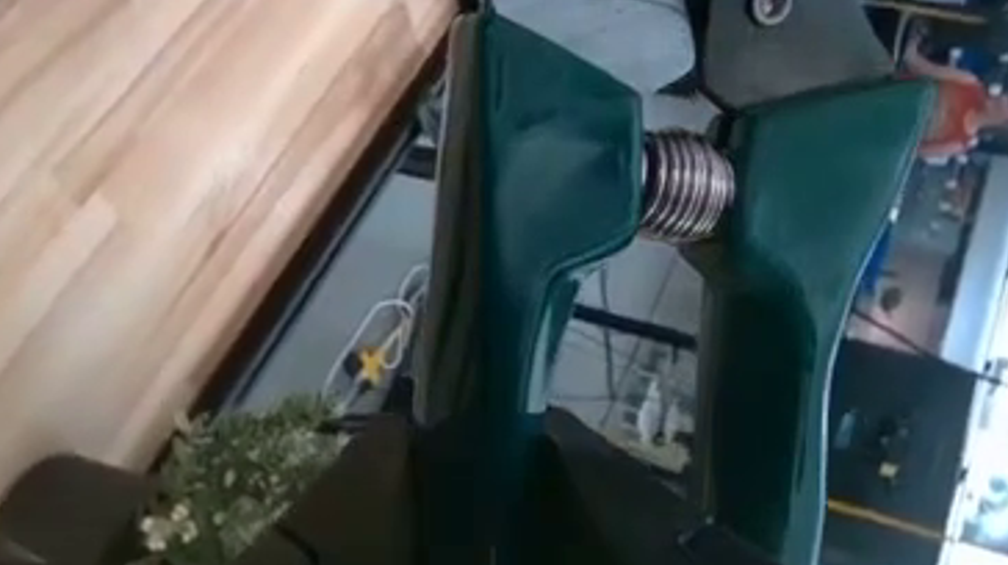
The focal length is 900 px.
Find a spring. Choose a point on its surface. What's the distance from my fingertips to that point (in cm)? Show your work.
Where the fingertips would meet: pixel (463, 450), depth: about 10.9 cm
Spring: pixel (690, 178), depth: about 8.8 cm
Ahead = object depth - fingertip depth = 8.8 - 10.9 = -2.1 cm
Right of the fingertips: about 2.0 cm
Down from the fingertips: about -3.0 cm
Distance = sqrt(ahead^2 + right^2 + down^2) = sqrt((-2.1)^2 + 2.0^2 + (-3.0)^2) = 4.2 cm
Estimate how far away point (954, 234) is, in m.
4.065
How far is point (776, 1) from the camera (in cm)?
8.9
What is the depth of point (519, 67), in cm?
8.3
